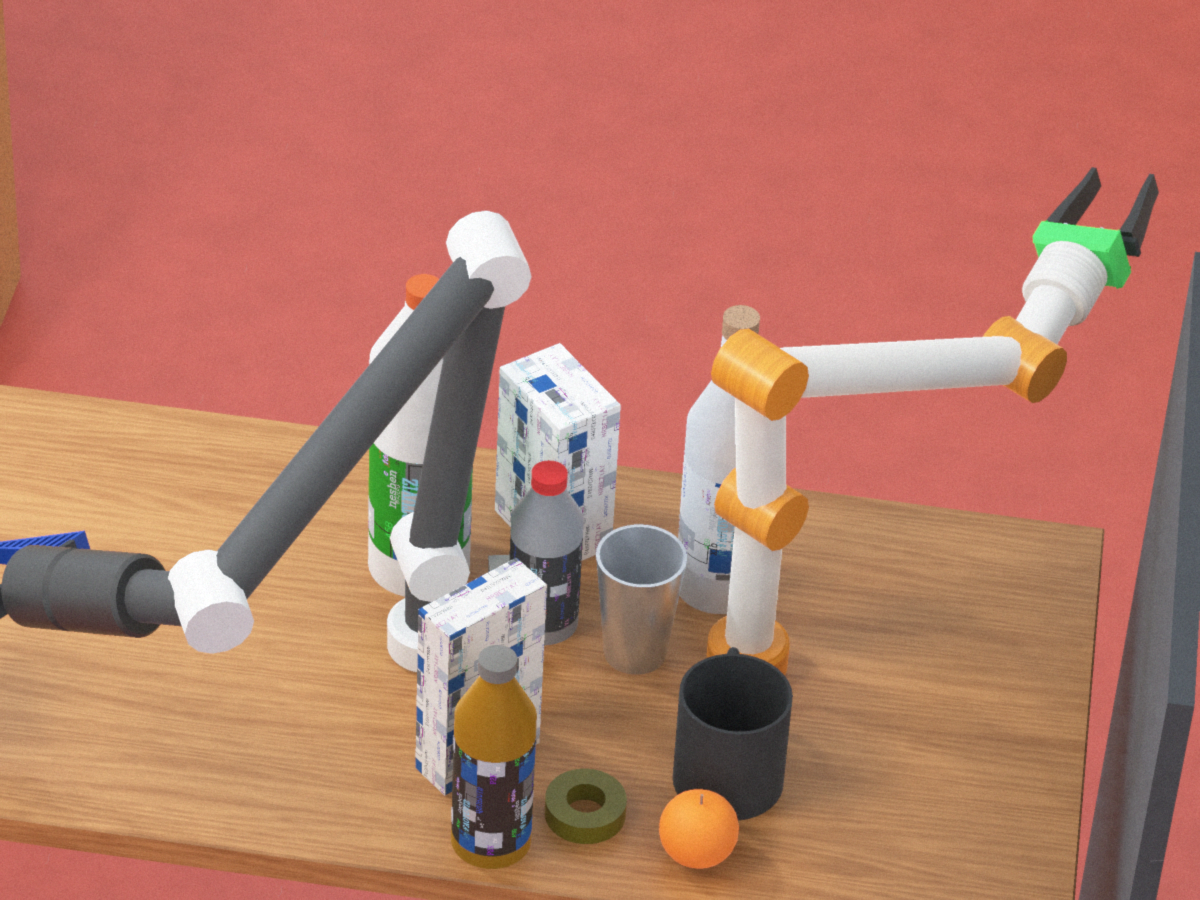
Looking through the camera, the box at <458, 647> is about 3.25m away.
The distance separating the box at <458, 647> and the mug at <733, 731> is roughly 0.23m.
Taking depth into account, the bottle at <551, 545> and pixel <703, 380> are 1.61m apart.
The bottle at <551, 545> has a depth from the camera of 3.41m.
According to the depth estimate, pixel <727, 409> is 3.39m from the camera.
